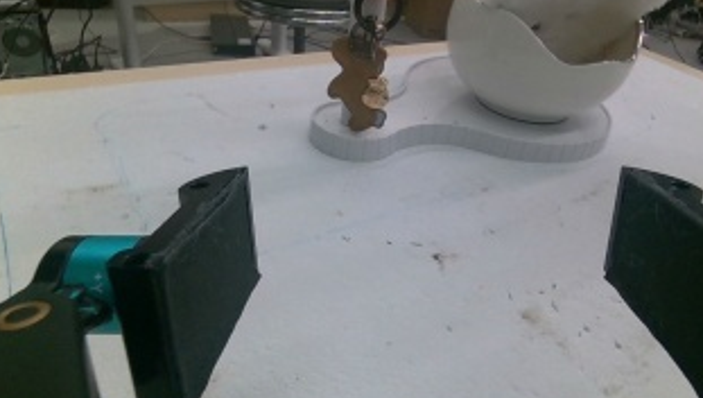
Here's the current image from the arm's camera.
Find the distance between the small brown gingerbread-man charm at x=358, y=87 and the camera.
301 millimeters
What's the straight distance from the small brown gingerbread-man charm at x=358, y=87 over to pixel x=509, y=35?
101 millimeters
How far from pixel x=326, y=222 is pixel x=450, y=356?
96 millimeters
